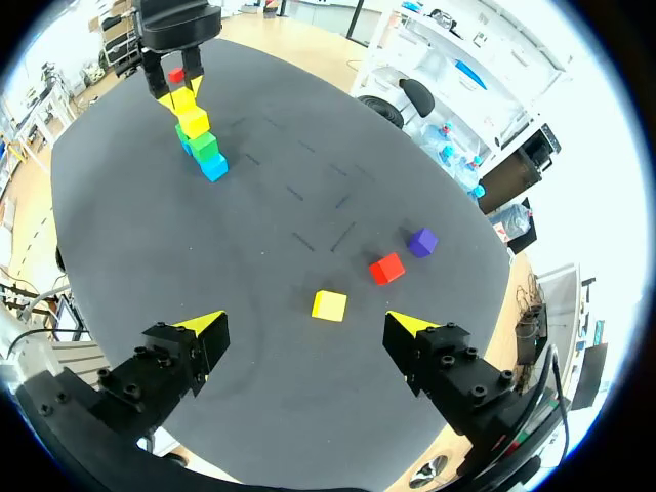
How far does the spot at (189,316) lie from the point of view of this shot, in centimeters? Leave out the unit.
22
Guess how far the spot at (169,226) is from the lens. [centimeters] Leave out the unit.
25
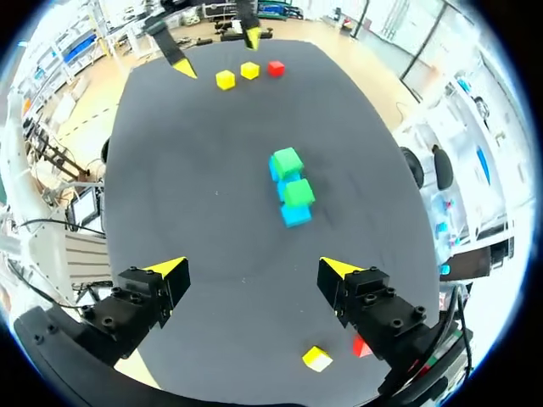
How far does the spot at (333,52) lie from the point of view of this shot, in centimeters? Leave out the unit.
177
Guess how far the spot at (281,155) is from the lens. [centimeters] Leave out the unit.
23
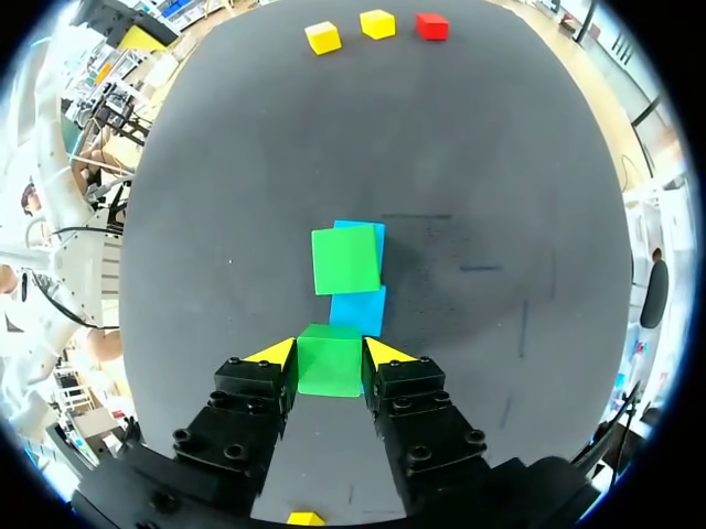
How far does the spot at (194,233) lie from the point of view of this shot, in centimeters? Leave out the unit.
19
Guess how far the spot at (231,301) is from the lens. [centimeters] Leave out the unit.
18
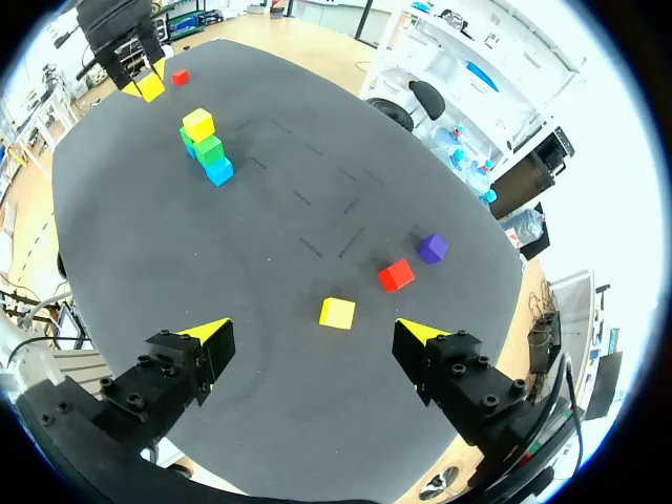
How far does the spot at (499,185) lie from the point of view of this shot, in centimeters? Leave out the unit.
120
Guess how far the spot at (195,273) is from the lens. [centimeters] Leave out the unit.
24
